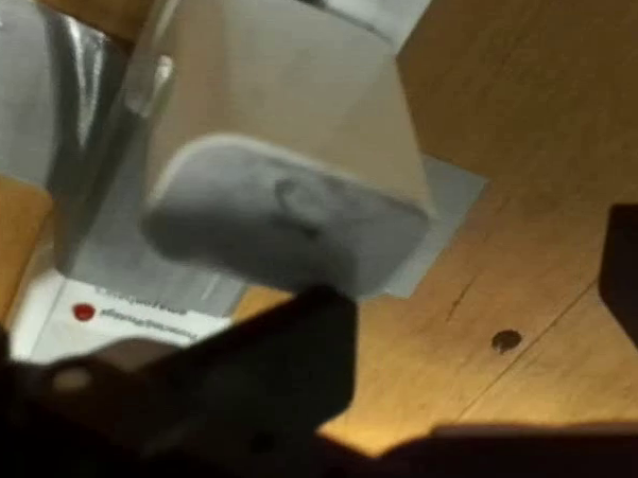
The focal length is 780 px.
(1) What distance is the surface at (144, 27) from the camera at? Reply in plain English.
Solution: Maybe 16.2 centimeters.
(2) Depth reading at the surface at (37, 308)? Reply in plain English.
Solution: It's roughly 18.1 centimeters from the lens.
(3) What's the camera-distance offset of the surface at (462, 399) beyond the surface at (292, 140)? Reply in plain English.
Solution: Close to 16.7 centimeters.
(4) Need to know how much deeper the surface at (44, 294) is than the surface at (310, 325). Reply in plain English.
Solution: The surface at (44, 294) sits 6.5 centimeters further back.
